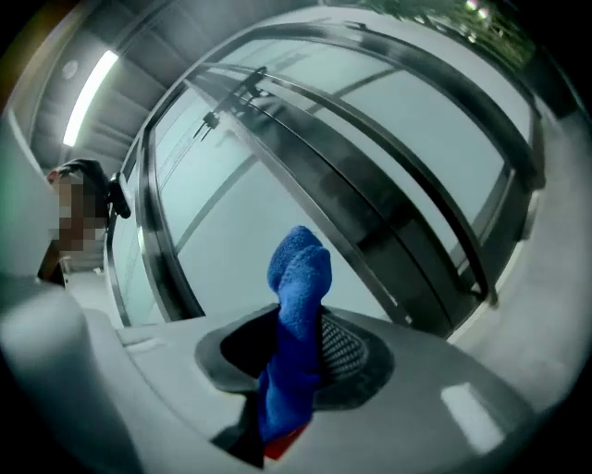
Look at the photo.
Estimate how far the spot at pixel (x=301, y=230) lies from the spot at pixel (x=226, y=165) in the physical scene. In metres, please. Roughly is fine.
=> 0.54 m
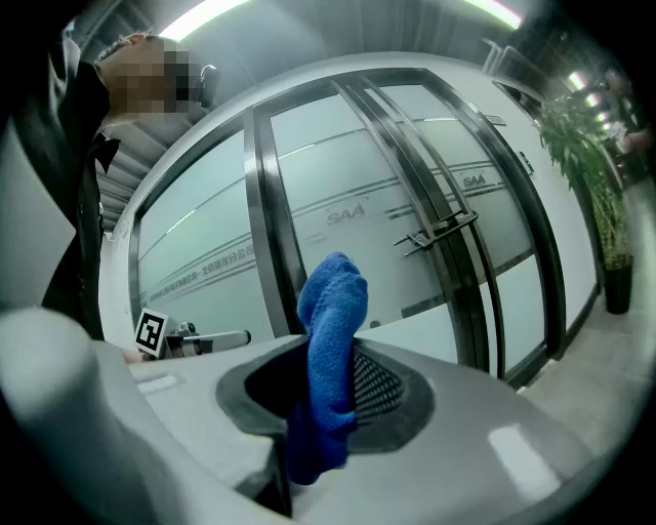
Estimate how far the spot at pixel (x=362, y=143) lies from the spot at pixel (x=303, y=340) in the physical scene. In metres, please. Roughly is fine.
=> 1.05 m
